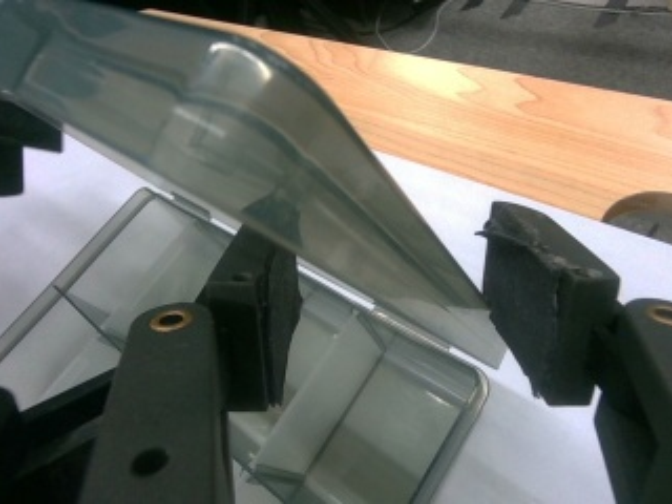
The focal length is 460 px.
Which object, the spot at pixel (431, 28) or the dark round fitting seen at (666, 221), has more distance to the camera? The spot at pixel (431, 28)
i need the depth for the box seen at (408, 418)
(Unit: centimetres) 17.7 cm
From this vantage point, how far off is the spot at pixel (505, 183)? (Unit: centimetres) 24.5 cm
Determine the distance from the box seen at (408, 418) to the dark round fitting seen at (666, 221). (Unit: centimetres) 15.7 cm
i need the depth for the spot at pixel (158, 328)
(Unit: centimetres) 7.1 cm
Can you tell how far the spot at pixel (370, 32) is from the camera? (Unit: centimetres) 153.9 cm
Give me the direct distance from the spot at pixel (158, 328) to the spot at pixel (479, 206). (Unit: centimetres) 18.0 cm
